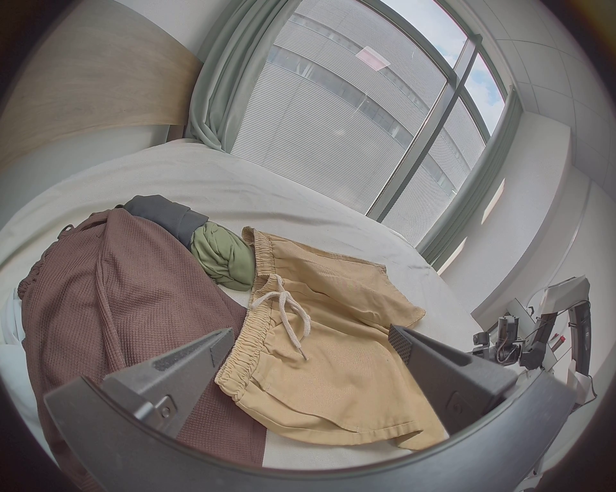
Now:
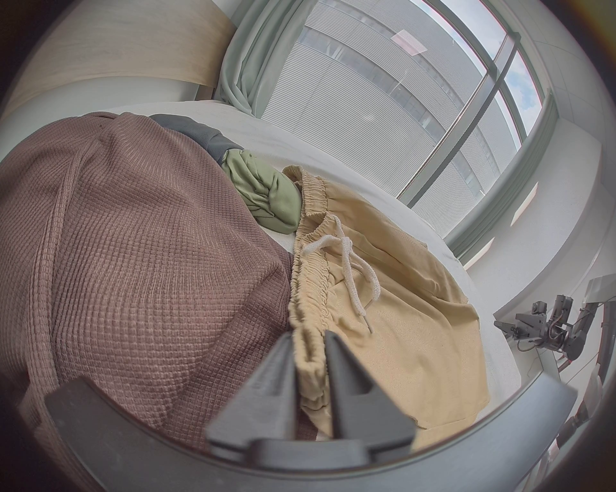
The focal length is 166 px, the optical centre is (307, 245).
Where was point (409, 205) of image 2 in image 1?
[380, 218]
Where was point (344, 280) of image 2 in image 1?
[282, 323]
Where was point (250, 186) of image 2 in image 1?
[214, 260]
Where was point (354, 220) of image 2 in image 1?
[296, 274]
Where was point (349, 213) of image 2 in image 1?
[293, 267]
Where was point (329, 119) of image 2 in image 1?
[296, 147]
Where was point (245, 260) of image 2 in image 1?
[212, 328]
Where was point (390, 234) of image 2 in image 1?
[326, 282]
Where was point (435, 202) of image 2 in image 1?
[405, 212]
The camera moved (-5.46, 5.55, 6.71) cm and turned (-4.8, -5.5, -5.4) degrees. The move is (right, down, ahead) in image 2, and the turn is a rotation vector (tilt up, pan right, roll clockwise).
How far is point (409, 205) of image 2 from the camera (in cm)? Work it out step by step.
In image 1: (380, 218)
Lens distortion: too large to triangulate
Depth ~ 124.9 cm
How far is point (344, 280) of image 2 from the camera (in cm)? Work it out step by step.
In image 1: (282, 323)
Lens distortion: small
With the camera's turn undone = (282, 323) rotated by (4.8, 5.5, 5.4) degrees = (292, 304)
Parallax in x = 292 - 344 = -52 px
Pixels from centre = 292 - 307 = -15 px
Depth = (focal length * move right - pixels from centre * move ahead) / parallax = (166 * (-5.46) - (-15) * 6.71) / (-52) = (-906.36 - (-100.65)) / (-52) = -805.71 / (-52) = 15.5 cm
